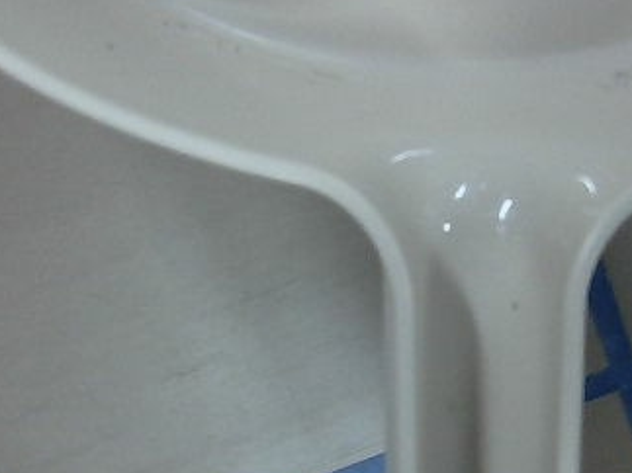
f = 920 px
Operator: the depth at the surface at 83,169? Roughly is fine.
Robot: Close to 13 in.
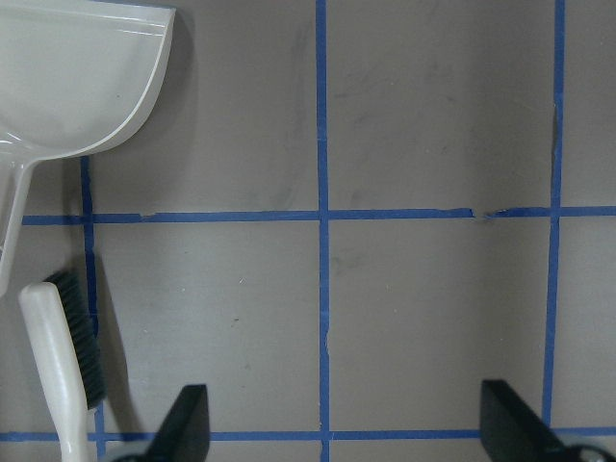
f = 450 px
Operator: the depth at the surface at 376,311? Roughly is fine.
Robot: Close to 18 in.
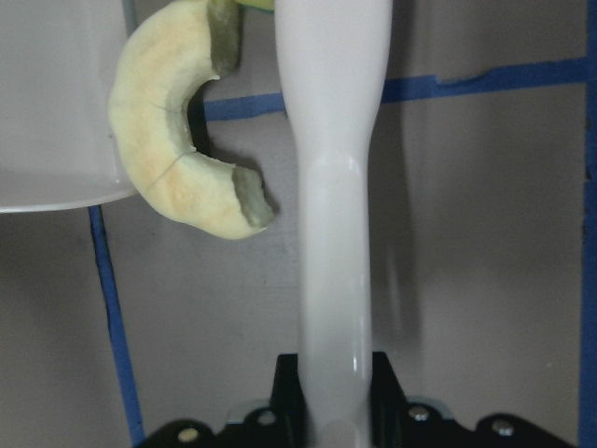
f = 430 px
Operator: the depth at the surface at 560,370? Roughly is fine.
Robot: Close to 8 in.
